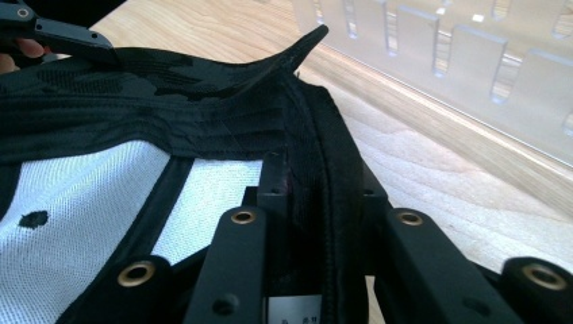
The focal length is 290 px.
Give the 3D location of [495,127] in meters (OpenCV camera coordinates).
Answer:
(0.141, -0.023, 0.192)

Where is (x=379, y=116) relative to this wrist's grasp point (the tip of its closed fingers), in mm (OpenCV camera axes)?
(65, -39, 115)

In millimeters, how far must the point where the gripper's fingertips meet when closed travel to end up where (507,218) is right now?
138

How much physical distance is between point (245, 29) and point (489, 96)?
9.99 inches

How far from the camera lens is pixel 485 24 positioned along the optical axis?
215mm

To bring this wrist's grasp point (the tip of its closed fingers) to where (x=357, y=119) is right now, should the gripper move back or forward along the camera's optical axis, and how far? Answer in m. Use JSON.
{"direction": "forward", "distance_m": 0.120}

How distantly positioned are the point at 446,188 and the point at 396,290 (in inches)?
5.72

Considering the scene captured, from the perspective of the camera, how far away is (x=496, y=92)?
0.172 metres

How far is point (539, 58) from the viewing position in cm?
14.1

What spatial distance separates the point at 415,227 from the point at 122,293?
0.064 m

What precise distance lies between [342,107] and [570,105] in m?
0.135

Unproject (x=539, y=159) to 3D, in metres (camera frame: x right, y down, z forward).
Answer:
(0.159, -0.001, 0.178)

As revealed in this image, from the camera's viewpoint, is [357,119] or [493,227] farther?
[357,119]

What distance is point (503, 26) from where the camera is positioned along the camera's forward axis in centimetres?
20.6

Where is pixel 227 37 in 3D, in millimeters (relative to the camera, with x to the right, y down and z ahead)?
(-63, -143, 332)

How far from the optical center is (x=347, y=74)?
254mm

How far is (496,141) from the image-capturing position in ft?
0.627

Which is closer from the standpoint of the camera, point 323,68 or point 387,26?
point 387,26

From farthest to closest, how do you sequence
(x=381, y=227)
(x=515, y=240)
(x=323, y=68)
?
(x=323, y=68) → (x=515, y=240) → (x=381, y=227)

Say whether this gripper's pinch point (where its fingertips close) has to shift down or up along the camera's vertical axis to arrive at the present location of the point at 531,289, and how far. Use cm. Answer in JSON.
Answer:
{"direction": "down", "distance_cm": 2.0}

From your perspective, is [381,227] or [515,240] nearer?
[381,227]

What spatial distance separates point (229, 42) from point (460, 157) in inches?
10.17

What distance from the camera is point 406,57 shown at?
0.684ft

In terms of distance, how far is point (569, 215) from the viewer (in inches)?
6.32

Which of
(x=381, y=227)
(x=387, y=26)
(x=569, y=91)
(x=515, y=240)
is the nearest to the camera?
(x=381, y=227)

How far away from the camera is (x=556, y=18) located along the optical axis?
182mm

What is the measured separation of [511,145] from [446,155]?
0.039 meters
